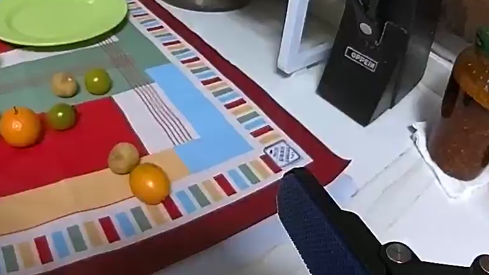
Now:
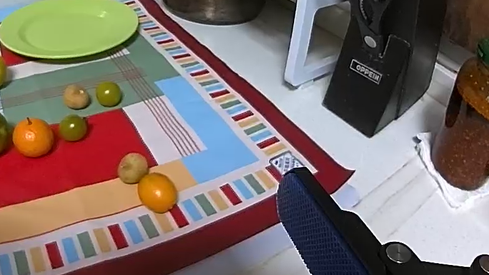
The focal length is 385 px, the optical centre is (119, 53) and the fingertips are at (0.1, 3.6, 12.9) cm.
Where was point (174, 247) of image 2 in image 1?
[167, 240]
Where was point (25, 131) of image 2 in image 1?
[12, 121]
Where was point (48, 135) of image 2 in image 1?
[35, 124]
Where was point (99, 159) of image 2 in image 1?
[89, 148]
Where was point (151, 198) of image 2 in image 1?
[143, 189]
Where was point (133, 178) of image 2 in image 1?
[124, 168]
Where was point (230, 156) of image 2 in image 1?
[223, 145]
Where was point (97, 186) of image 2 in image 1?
[88, 177]
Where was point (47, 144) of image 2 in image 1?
[34, 134]
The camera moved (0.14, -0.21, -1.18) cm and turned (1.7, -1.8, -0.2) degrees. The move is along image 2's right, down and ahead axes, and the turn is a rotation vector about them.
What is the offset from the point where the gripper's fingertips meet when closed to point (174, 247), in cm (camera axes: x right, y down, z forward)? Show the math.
In image 1: (167, 240)
Lens distortion: too large to triangulate
Depth ≈ 27.5 cm
Right of the camera ≈ 4.3 cm
Down from the camera ≈ 15.3 cm
From the fingertips = (right, down, depth) − fingertips = (4.3, 15.3, 27.5) − (0.1, 3.6, 12.9) = (4.2, 11.7, 14.6) cm
Between the fingers? no
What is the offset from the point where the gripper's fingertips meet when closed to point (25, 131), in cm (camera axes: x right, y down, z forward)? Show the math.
In image 1: (12, 121)
Lens distortion: small
With the camera's turn undone = (12, 121) rotated by (-1.7, 1.8, 0.2) degrees = (24, 132)
Shift in x = 24 − 25 = -1 px, too small to triangulate
Depth ≈ 35.9 cm
Right of the camera ≈ -9.1 cm
Down from the camera ≈ 7.5 cm
From the fingertips = (right, down, depth) − fingertips = (-9.1, 7.5, 35.9) − (0.1, 3.6, 12.9) = (-9.2, 3.9, 23.0) cm
Between the fingers? no
